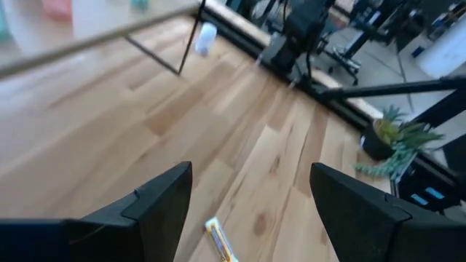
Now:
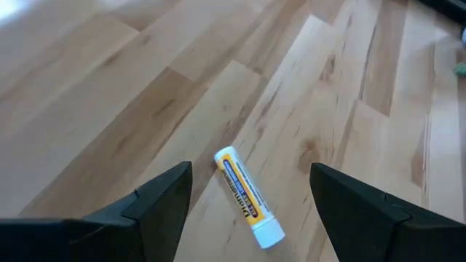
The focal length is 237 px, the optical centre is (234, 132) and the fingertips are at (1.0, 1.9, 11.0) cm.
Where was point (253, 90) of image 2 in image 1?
[228, 179]
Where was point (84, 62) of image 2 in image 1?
[127, 158]
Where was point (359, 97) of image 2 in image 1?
[293, 184]
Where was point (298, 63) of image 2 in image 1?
[257, 161]
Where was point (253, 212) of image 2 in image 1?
[226, 258]
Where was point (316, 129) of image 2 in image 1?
[265, 206]
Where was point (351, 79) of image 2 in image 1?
[289, 172]
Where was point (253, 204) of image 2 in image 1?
[227, 253]
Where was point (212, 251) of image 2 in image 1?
out of view
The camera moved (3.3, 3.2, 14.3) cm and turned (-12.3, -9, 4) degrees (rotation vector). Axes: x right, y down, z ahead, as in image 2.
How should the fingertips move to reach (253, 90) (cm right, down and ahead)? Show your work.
Same point in image 1: (228, 179)
Lens distortion: small
With the camera's turn undone = (228, 179) rotated by (12.3, 9, -4) degrees = (267, 127)
Disparity in y = 127 − 90 = 37 px
Pixels from centre = 127 − 132 = -5 px
Depth = (focal length × move down − pixels from centre × move ahead) / disparity = (237 × 3.2 − (-5) × 14.3) / 37 = (758.4 − (-71.5)) / 37 = 829.9 / 37 = 22.4 cm
Right of the camera = (x − centre x) × depth / focal length = (253 − 234) × 22.4 / 237 = 1.8 cm
Down from the camera = (y − centre y) × depth / focal length = (90 − 132) × 22.4 / 237 = -4.0 cm
From the fingertips = (right, down, depth) − fingertips = (1.8, -4.0, 22.4) − (1.0, 1.9, 11.0) = (0.8, -5.9, 11.4) cm
Between the fingers? no
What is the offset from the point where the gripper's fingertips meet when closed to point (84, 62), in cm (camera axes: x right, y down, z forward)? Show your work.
Same point in image 1: (127, 158)
Lens distortion: small
With the camera's turn undone = (127, 158) rotated by (12.3, 9, -4) degrees = (170, 113)
Disparity in x = 170 − 84 = 86 px
Pixels from centre = 170 − 234 = -64 px
Depth = (focal length × move right − pixels from centre × move ahead) / disparity = (237 × 3.3 − (-64) × 14.3) / 86 = (782.1 − (-915.2)) / 86 = 1697.3 / 86 = 19.7 cm
Right of the camera ≈ -12.7 cm
Down from the camera ≈ -6.0 cm
From the fingertips = (right, down, depth) − fingertips = (-12.7, -6.0, 19.7) − (1.0, 1.9, 11.0) = (-13.7, -7.9, 8.7) cm
Between the fingers? no
